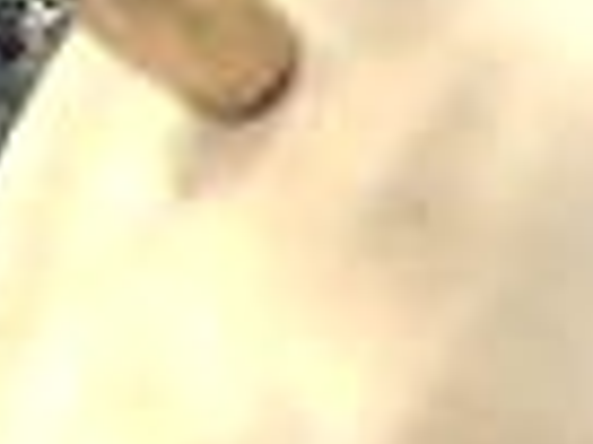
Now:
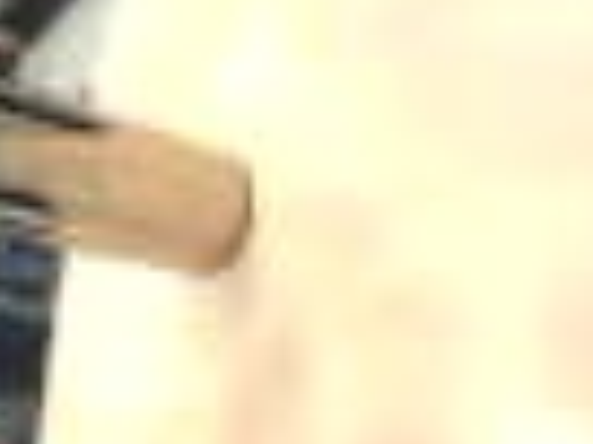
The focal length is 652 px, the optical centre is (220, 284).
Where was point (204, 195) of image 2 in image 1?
[250, 40]
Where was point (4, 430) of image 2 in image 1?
out of view
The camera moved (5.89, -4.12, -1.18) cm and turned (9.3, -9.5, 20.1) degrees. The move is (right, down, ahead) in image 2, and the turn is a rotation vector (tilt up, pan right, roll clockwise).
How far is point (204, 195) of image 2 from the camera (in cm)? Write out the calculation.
Match in image 1: (250, 40)
Lens distortion: too large to triangulate
Depth by eye ≈ 45.3 cm
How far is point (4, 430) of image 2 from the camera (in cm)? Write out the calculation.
Match in image 1: out of view, so can't triangulate
Depth by eye ≈ 243.4 cm
